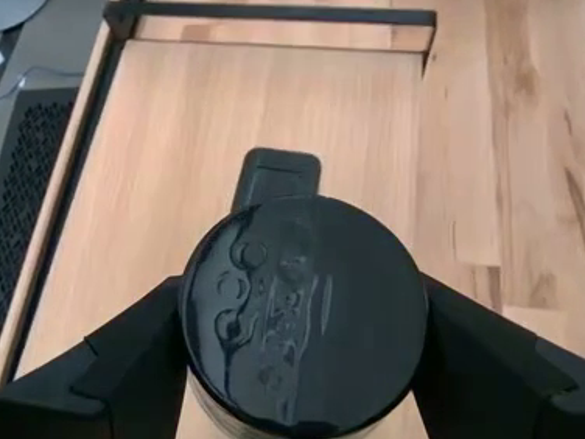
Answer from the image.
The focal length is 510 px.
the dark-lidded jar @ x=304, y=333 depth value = 3.4 inches
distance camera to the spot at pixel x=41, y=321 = 10.3 inches
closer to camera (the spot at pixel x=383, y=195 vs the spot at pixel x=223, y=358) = The spot at pixel x=223, y=358
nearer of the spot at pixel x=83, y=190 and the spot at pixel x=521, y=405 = The spot at pixel x=521, y=405
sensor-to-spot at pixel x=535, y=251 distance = 16.4 inches
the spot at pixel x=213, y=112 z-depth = 12.1 inches
